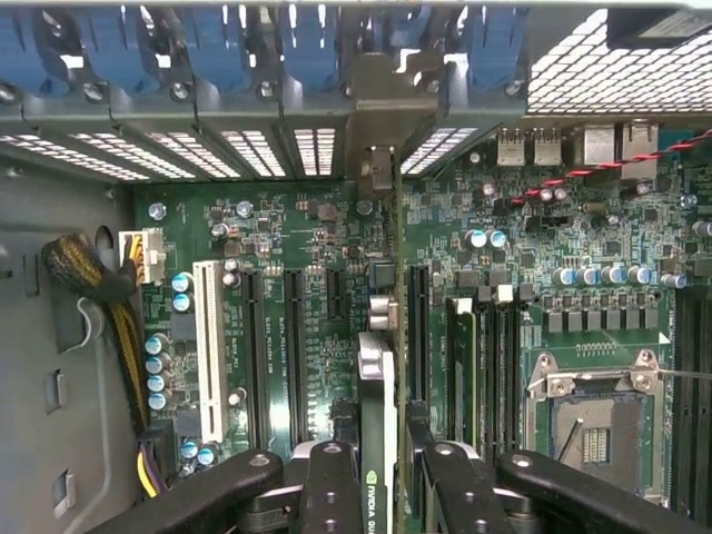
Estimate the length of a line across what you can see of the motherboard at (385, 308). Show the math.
Actual span ~ 27.7 cm
Opposite edges: (142, 294), (676, 326)
Span in pixels = sqrt((676 - 142)**2 + (326 - 294)**2) = 535 px
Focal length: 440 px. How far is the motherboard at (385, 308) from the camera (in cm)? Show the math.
Depth = focal length * actual span / span in pixels = 440 * 27.7 / 535 = 22.8 cm
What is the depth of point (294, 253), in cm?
21.6
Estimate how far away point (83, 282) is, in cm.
14.5
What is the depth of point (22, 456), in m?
0.139
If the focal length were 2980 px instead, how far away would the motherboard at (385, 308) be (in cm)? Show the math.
Depth = focal length * actual span / span in pixels = 2980 * 27.7 / 535 = 154.3 cm
